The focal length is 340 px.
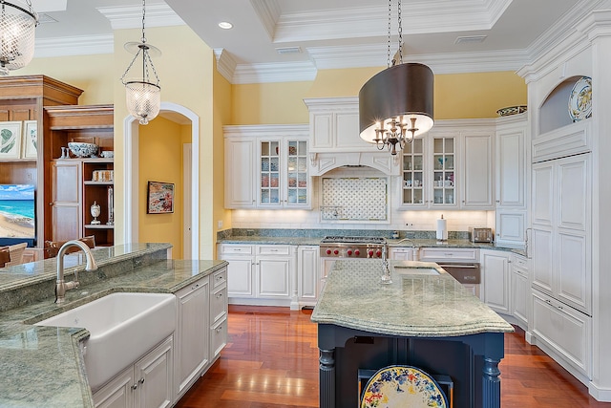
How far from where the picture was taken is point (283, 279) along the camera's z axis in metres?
4.84

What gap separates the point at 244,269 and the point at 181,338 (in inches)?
94.1

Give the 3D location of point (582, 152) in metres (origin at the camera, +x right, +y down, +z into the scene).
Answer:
(2.31, -0.43, 2.87)

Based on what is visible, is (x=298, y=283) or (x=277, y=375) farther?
(x=298, y=283)

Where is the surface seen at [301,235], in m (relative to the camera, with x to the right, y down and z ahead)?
(-0.07, 0.49, 5.37)

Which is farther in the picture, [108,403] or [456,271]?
[456,271]

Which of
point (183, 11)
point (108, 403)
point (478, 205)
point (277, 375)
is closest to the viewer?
point (108, 403)

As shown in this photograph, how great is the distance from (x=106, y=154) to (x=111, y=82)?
4.31ft

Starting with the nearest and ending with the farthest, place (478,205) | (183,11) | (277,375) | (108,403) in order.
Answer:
(108,403)
(277,375)
(183,11)
(478,205)

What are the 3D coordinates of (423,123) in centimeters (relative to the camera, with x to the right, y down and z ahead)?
(72, -49, 209)

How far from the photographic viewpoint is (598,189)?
2.71 meters

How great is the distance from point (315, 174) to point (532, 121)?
2.67 m

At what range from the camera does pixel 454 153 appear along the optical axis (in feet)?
15.6

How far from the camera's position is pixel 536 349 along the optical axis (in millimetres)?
3566

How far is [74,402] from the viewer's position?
0.96 metres

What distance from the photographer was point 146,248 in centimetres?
318

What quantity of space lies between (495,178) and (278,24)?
3.49m

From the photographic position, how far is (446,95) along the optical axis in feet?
16.5

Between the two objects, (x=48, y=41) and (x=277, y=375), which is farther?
(x=48, y=41)

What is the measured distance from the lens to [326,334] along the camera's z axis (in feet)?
5.82

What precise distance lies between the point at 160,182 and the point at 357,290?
4389 millimetres

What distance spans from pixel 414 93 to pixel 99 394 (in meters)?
2.16

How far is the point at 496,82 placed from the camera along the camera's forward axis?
4.93 metres
